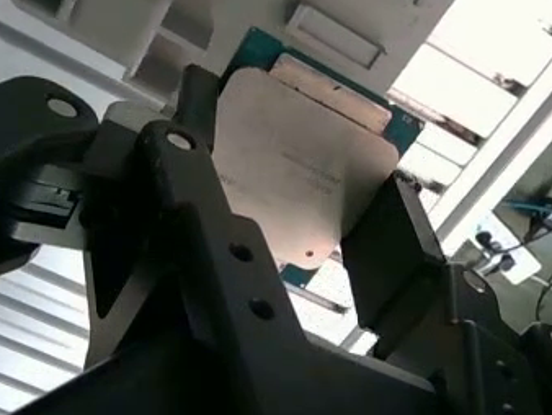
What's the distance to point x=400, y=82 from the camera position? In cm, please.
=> Around 38.7 cm.
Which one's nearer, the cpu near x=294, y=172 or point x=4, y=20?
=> The cpu near x=294, y=172.
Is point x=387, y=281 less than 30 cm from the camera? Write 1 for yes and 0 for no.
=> 1
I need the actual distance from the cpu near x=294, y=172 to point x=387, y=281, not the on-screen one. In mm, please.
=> Around 32 mm.
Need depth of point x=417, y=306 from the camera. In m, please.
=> Around 0.129 m.
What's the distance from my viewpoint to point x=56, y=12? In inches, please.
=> Around 12.7 in.
